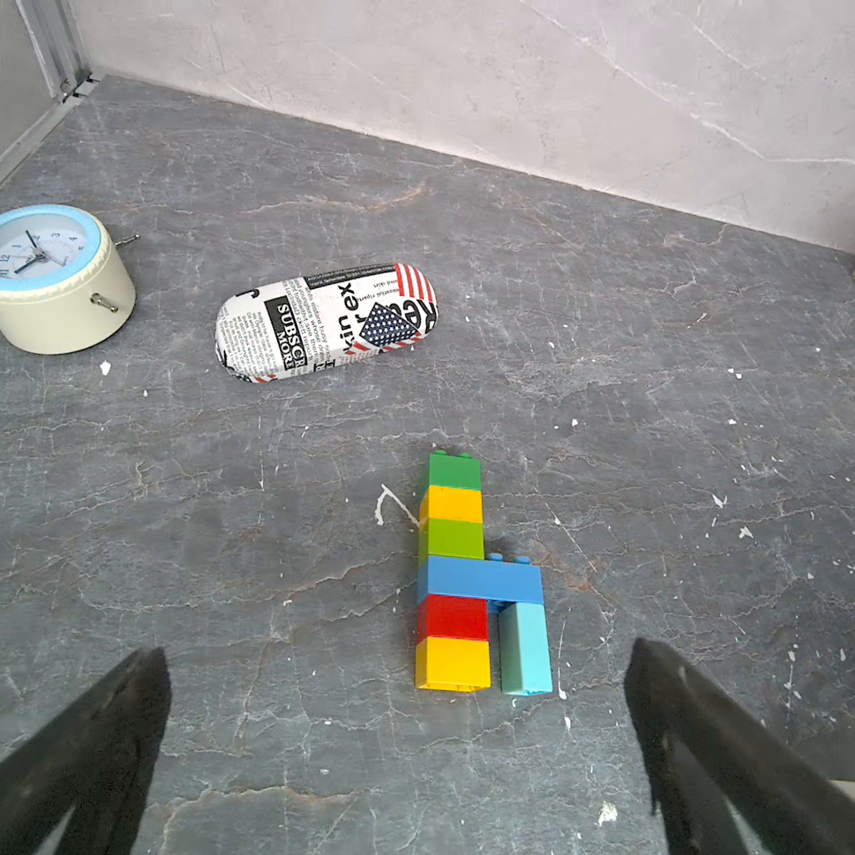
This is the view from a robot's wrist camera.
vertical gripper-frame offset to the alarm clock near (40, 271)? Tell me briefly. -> Roughly 2.6 centimetres up.
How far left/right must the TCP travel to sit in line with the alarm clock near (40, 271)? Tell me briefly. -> Just about 22.1 centimetres left.
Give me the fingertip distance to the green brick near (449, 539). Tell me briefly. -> It measures 17.3 centimetres.
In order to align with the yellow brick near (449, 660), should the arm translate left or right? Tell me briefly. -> It's right for the yellow brick near (449, 660).
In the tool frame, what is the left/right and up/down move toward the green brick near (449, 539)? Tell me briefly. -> Move 2.9 centimetres right and 9.2 centimetres down.
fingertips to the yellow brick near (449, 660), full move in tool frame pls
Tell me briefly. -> Move 2.5 centimetres right, 12.0 centimetres down and 9.4 centimetres forward.
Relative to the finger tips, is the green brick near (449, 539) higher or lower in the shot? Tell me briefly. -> The green brick near (449, 539) is higher in the shot.
